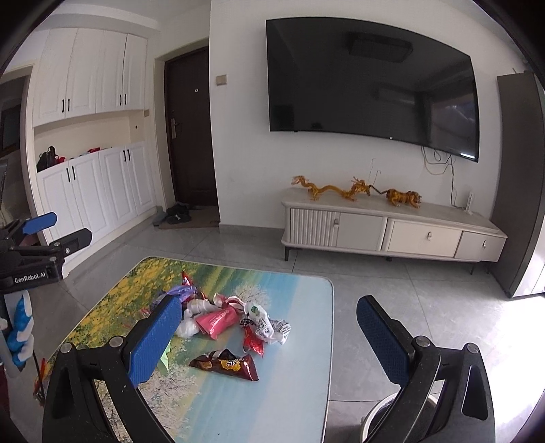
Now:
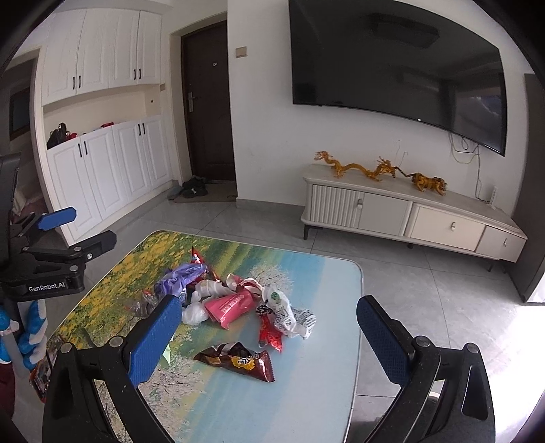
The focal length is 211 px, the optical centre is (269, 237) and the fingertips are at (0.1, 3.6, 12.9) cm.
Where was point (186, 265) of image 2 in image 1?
[178, 287]
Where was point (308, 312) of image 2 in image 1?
[283, 322]
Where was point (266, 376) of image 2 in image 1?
[251, 375]
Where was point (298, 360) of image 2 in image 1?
[277, 363]
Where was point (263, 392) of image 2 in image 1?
[250, 391]
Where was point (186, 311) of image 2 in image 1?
[180, 326]
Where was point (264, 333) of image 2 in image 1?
[247, 341]
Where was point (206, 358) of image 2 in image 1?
[200, 363]
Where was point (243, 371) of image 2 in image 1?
[232, 372]
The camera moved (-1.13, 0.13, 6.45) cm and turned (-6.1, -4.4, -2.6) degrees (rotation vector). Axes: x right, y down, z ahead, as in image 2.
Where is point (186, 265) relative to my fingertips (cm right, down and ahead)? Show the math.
In image 1: (178, 287)
Lens distortion: too large to triangulate
Depth by eye ≈ 35.4 cm
Right of the camera ≈ -14.7 cm
Down from the camera ≈ 5.1 cm
From the fingertips = (right, down, depth) − fingertips = (-14.7, 5.1, 35.4) − (0.1, 3.6, 12.9) = (-14.8, 1.5, 22.5) cm
Would the fingertips close on that exact spot? no
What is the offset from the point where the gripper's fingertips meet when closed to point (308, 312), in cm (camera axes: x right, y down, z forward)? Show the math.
In image 1: (283, 322)
Lens distortion: too large to triangulate
Depth by eye ≈ 30.3 cm
Right of the camera ≈ 6.0 cm
Down from the camera ≈ 11.5 cm
From the fingertips = (right, down, depth) − fingertips = (6.0, 11.5, 30.3) − (0.1, 3.6, 12.9) = (5.9, 7.9, 17.4) cm
Would the fingertips close on that exact spot? no
